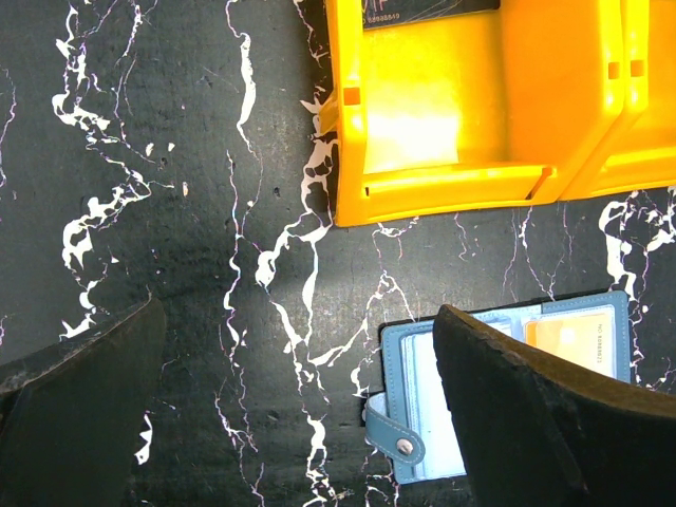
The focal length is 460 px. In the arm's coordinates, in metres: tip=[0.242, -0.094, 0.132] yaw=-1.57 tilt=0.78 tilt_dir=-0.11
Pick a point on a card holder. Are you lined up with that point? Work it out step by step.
Card holder: at (579, 326)
Where the gripper would land if lowered straight down: (276, 268)
Gap right in the picture ≈ 0.183 m
Gap up in the picture ≈ -0.036 m
Picture right, in the arm's axes = (cos(yaw), sin(yaw)) = (cos(-1.57), sin(-1.57)) = (0.001, -1.000)
Picture up, in the arm's axes = (-sin(yaw), cos(yaw)) = (1.000, 0.001)
Move = gap right × picture right + gap up × picture up = 0.183 × (0.001, -1.000) + (-0.036) × (1.000, 0.001) = (-0.036, -0.183) m
Goal = tip + move = (0.242, -0.094) + (-0.036, -0.183) = (0.206, -0.277) m
Length of the move = √((-0.036)² + (-0.183)²) = 0.187 m
Lined up (within 0.02 m)? 0.187 ≥ 0.02, so no
